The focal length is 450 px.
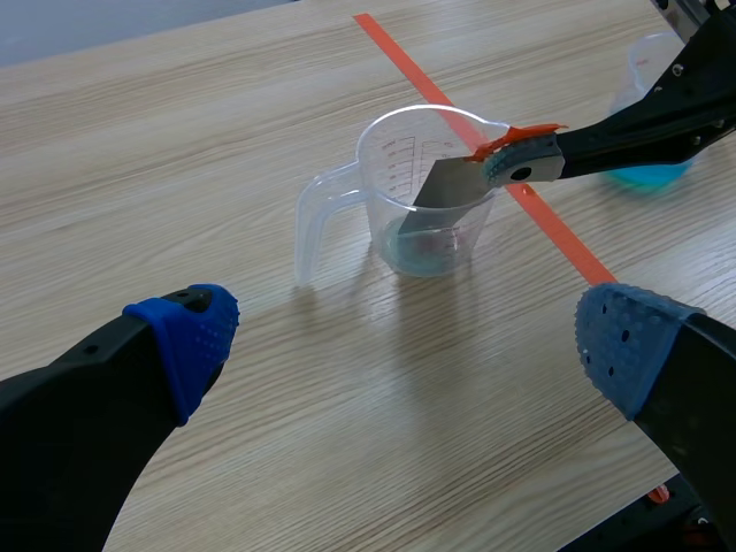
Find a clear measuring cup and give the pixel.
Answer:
(385, 133)

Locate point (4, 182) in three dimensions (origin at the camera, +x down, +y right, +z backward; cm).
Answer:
(-8.7, -30.9, -37.6)

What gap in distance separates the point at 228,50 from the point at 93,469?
513 mm

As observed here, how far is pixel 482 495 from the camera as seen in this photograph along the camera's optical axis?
0.25 meters

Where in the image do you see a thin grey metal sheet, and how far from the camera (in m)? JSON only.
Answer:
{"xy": [450, 185], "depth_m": 0.241}

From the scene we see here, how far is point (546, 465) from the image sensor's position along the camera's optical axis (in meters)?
0.26

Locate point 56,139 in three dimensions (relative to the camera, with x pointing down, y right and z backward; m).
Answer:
(-0.132, -0.285, -0.405)

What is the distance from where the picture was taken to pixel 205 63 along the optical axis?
47.0 cm

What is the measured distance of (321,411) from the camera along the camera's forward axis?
27.3 cm

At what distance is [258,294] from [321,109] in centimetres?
21.0

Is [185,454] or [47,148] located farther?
[47,148]

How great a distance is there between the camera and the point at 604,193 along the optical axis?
1.214 feet

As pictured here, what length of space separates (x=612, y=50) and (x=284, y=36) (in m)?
0.36

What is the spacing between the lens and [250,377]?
0.28 meters

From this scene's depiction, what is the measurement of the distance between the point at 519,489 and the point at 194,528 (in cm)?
17.7

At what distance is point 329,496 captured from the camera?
0.25m

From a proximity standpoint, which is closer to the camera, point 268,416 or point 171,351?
point 171,351

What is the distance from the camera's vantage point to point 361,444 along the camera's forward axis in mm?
263

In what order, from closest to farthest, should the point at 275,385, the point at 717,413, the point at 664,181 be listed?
the point at 717,413 < the point at 275,385 < the point at 664,181
